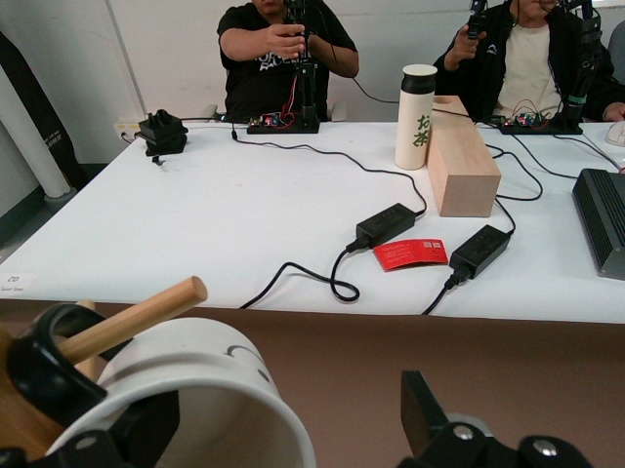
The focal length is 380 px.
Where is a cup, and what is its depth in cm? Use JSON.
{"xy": [420, 77], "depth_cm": 73.6}
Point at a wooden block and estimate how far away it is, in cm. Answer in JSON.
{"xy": [465, 175], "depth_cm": 66.4}
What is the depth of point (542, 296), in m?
0.560
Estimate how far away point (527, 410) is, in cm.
42.5
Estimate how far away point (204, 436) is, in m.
0.205
